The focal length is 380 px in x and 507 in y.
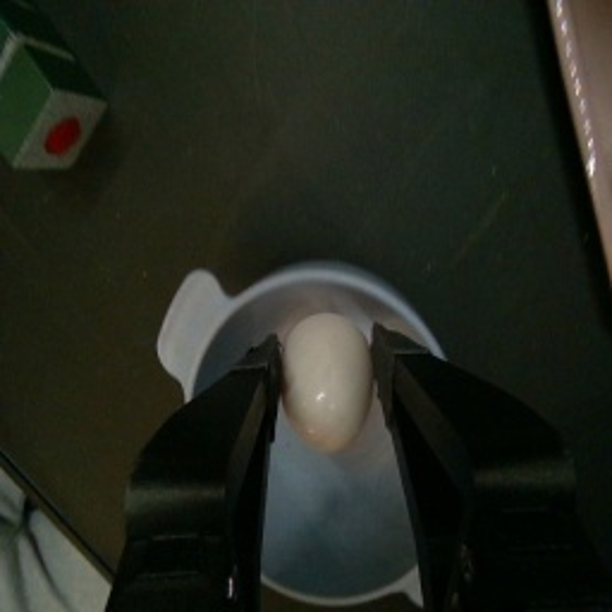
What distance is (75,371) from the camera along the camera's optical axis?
25.3 centimetres

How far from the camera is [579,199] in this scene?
19.7cm

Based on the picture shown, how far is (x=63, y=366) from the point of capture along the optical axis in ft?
0.83

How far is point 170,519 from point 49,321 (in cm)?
24.3

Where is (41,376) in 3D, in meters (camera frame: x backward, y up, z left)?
(-0.257, -0.037, 0.184)

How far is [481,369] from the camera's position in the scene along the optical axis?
22.0 cm

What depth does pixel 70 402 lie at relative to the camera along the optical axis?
0.26m

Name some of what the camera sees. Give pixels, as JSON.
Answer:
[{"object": "spouted bowl", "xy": [213, 333]}]

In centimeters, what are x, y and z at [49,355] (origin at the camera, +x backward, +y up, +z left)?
(-25.3, -2.6, 17.6)

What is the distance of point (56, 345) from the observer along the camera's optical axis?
0.825 feet

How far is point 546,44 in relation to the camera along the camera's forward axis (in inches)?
7.39

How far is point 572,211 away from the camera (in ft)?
0.65
